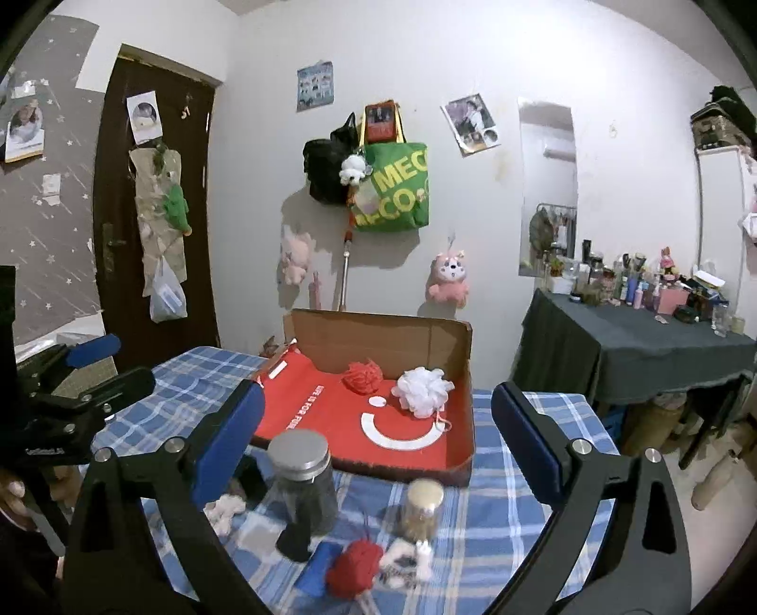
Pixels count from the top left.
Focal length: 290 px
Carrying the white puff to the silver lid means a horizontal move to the left in the frame.
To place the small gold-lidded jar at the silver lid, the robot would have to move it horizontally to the left in the image.
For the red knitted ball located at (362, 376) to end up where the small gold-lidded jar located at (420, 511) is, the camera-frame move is 6.7 cm right, 6.1 cm down and 30.0 cm back.
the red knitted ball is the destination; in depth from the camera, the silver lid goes farther
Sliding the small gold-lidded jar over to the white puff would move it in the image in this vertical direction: up.
